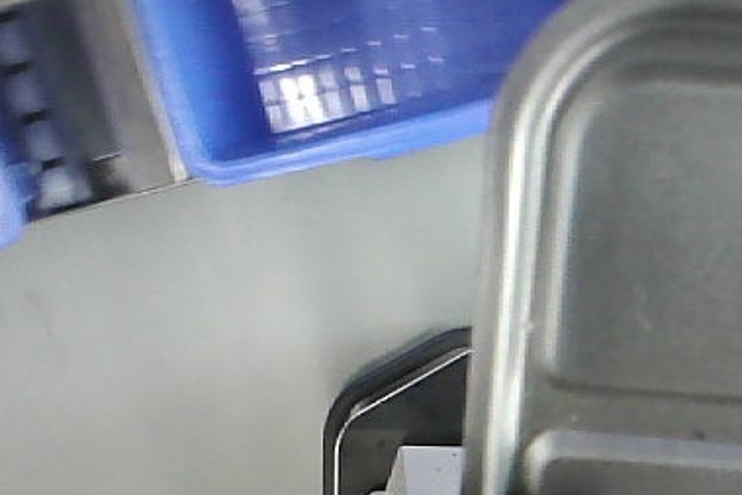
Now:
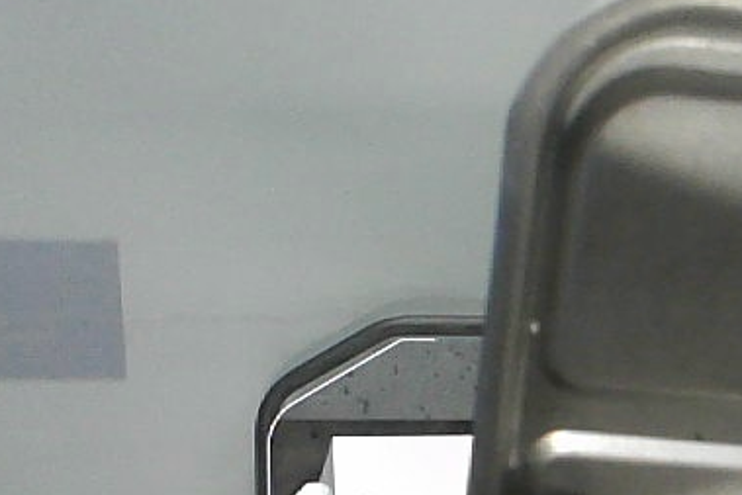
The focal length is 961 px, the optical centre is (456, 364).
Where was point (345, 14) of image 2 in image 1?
hidden
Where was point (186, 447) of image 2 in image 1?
[248, 450]
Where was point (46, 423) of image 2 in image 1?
[115, 426]
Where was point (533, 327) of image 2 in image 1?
moved
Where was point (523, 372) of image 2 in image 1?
moved
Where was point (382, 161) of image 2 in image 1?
[438, 175]
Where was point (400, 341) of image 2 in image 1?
[454, 349]
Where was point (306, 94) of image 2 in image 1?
hidden
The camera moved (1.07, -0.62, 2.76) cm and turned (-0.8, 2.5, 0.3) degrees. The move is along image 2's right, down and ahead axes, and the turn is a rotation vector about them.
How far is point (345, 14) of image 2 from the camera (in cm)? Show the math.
Same point in image 1: hidden, so can't triangulate
Estimated depth ≈ 90.3 cm
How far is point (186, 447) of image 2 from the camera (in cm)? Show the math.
Same point in image 1: (248, 450)
Lens distortion: small
Without the rotation = (248, 450) rotated by (0.8, -2.5, -0.3) degrees = (204, 439)
Parallax in x = 204 - 186 = 18 px
Pixels from centre = 204 - 456 = -252 px
Depth = (focal length * move right - pixels from centre * move ahead) / parallax = (961 * 1.07 - (-252) * 2.76) / 18 = (1028.27 - (-695.52)) / 18 = 1723.79 / 18 = 95.8 cm
